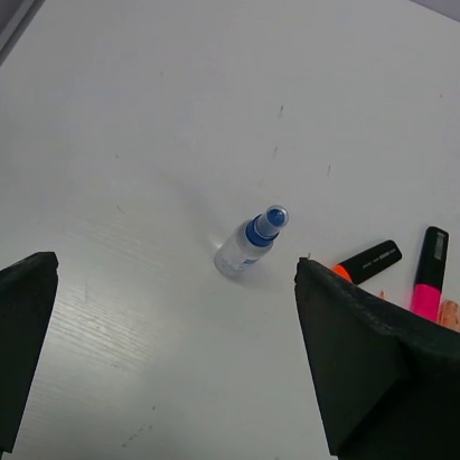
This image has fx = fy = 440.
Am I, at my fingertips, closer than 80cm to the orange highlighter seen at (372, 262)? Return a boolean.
true

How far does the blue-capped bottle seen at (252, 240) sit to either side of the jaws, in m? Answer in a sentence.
With respect to the gripper tips, the lateral displacement of the blue-capped bottle seen at (252, 240) is 0.052m right.

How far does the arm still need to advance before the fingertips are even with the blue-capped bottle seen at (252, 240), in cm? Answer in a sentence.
The along-axis distance from the fingertips to the blue-capped bottle seen at (252, 240) works out to 11.9cm.

